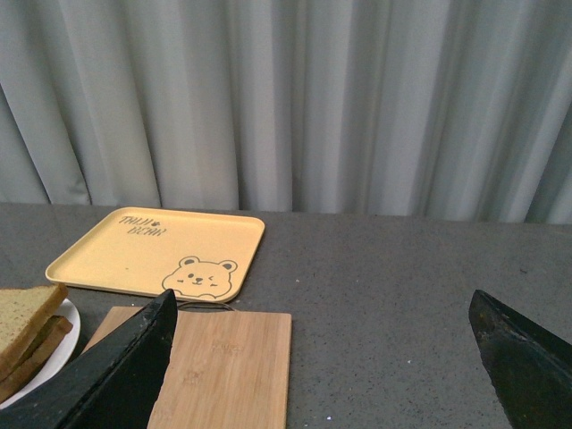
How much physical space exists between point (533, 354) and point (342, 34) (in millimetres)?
591

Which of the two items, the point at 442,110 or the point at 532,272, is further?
the point at 442,110

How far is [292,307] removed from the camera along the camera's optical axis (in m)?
0.489

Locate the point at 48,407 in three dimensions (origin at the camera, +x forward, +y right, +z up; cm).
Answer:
(6.0, -4.0, -3.2)

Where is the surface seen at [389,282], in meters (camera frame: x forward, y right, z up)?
(0.533, 0.154, -0.096)

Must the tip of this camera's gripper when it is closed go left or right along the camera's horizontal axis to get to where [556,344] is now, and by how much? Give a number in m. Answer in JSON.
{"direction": "right", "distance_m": 0.050}

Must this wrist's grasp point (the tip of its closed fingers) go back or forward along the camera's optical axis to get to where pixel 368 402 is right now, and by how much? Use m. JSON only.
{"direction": "forward", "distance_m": 0.268}

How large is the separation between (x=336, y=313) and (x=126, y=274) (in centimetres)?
32.5

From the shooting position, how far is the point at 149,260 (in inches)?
22.87

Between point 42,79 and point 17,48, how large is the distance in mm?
55

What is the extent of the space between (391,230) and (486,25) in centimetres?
37.0

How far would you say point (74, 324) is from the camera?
1.396 feet

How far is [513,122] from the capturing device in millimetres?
646

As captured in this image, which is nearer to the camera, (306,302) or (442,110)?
(306,302)

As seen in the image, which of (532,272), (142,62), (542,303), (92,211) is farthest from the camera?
(92,211)

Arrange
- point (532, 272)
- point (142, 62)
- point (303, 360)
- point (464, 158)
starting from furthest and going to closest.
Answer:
point (464, 158) → point (142, 62) → point (532, 272) → point (303, 360)

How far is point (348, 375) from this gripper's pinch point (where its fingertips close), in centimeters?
33.8

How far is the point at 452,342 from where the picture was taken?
43.6cm

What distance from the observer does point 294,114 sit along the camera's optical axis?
659mm

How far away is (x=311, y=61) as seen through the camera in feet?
2.022

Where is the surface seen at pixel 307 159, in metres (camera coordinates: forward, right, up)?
(0.709, 0.042, 0.118)

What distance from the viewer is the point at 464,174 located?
68.1 centimetres

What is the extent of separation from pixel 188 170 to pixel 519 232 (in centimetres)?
63.7

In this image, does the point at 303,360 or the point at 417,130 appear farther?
the point at 417,130

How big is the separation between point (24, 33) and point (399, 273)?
717mm

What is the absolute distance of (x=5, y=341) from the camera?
13.87 inches

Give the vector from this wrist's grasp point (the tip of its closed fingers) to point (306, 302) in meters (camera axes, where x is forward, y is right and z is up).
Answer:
(0.398, 0.019, -0.094)
